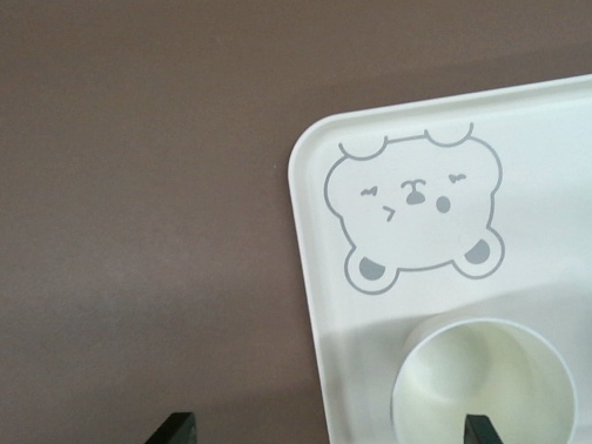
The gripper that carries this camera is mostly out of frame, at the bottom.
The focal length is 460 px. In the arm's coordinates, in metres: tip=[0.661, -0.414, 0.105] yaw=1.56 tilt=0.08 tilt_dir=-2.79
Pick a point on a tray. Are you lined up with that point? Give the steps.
Tray: at (562, 206)
Going straight down, the gripper lands at: (346, 369)
Offset right in the image ~ 0.127 m
Offset up in the image ~ 0.094 m
Image right, in the arm's axes = (cos(yaw), sin(yaw)) = (cos(1.56), sin(1.56)) = (0.011, 1.000)
Image up, in the arm's axes = (-sin(yaw), cos(yaw)) = (-1.000, 0.011)
Move = offset right * image right + offset up * image up = 0.127 * (0.011, 1.000) + 0.094 * (-1.000, 0.011) = (-0.093, 0.128) m
New position = tip + move = (0.661, -0.414) + (-0.093, 0.128) = (0.568, -0.286) m
Distance to move = sqrt((-0.093)**2 + 0.128**2) = 0.158 m
Lined up (within 0.02 m)? 0.158 >= 0.02, so no
